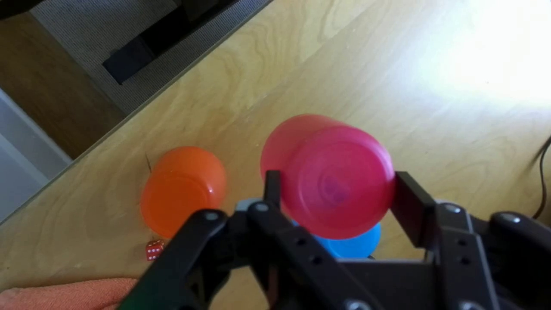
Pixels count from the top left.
Now determine: the surface at (192, 67) or the surface at (325, 153), which is farther from the camera?

the surface at (192, 67)

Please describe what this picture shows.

A black robotic gripper holds a pink cup above a light wooden surface, on which an orange cup, a blue object, a small red die and an orange-pink cloth can be seen.

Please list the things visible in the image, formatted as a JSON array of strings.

["pink cup", "orange cup", "blue round object", "red die", "orange-pink cloth", "black gripper", "wooden table", "black cable"]

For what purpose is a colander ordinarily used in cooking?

A colander is used to drain liquid from foods such as pasta or washed vegetables.

Is distance camera to the surface at (514, 72) smaller than 30 cm? Answer yes or no.

no

Find the distance between the pink cup at (335, 159) and the camera.

approximately 15.3 cm

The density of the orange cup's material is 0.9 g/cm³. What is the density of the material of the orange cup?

0.9 g/cm³

Quick check: how far is the pink cup at (335, 159) from the surface at (325, 153)?

approximately 0.6 cm

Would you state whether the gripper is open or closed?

The gripper is closed around a pink cup.

